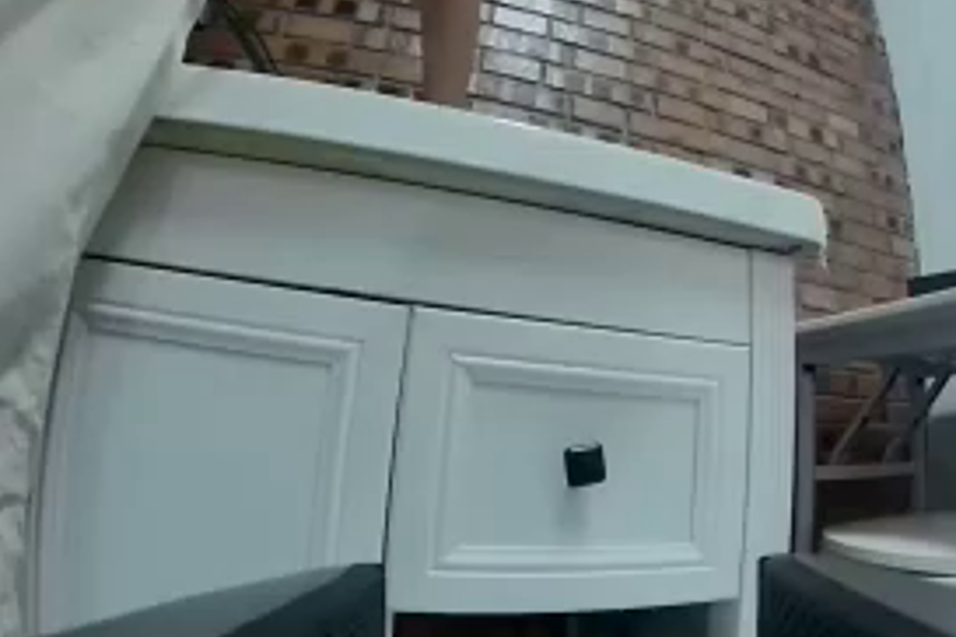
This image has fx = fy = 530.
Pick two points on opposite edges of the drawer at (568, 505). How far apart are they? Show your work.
Physical size ≈ 21.9 cm
Edges: (559, 608), (584, 330)
Apparent size = √((584 − 559)² + (608 − 330)²) = 279 px
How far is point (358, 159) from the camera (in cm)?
37.9
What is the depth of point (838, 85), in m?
1.231
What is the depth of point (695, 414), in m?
0.432
